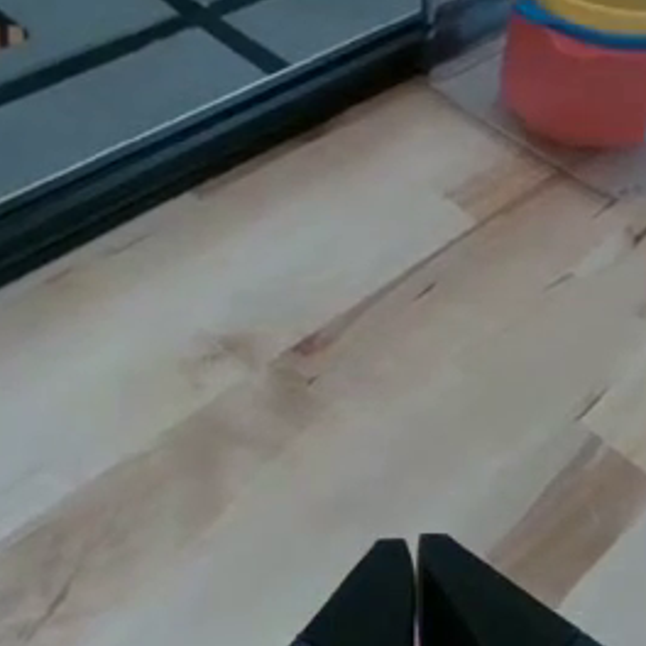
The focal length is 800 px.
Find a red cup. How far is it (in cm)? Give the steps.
Location: (588, 91)
Edges: (598, 145), (605, 47)
Span in the image = sqrt((605 - 598)^2 + (145 - 47)^2) = 98 px
Actual span ≈ 4.6 cm
Depth = focal length * actual span / span in the image = 800 * 4.6 / 98 = 37.6 cm
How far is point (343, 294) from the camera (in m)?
0.31
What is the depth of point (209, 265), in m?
0.32
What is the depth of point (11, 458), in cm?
26.2
